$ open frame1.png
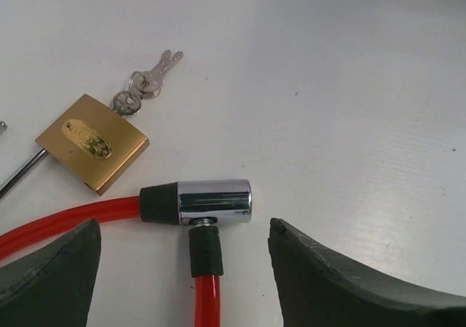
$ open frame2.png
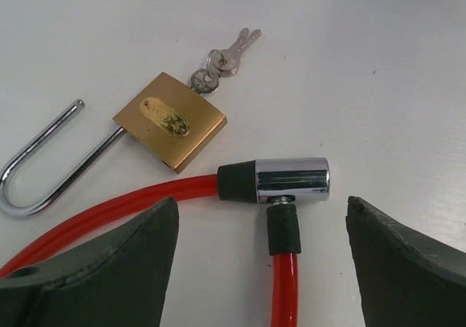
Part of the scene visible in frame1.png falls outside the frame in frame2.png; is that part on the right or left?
right
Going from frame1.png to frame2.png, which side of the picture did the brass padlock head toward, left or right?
right
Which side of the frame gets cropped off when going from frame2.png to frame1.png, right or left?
left
